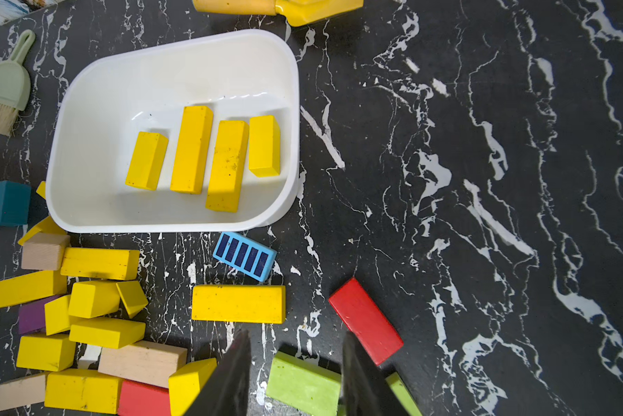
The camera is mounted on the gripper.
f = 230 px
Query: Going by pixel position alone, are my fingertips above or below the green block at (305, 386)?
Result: above
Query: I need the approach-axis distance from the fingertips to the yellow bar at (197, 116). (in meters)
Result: 0.208 m
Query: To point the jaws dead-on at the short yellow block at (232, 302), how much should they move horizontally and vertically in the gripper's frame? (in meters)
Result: 0.062 m to the left, 0.081 m down
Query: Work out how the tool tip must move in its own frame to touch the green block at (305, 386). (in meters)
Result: 0.006 m to the right, 0.121 m down, 0.050 m forward
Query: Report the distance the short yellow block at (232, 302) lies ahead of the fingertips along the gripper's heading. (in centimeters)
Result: 9.7 cm
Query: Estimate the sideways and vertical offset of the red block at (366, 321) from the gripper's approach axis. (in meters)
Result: 0.056 m to the right, 0.074 m down
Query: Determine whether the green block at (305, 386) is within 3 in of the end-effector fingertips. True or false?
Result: false
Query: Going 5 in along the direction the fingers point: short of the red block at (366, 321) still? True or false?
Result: false
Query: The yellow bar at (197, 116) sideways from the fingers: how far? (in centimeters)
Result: 11.1 cm to the left
